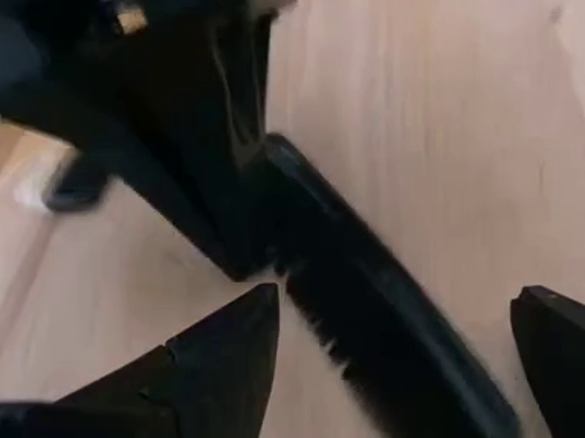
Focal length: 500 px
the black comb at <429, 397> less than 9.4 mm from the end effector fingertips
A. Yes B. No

B

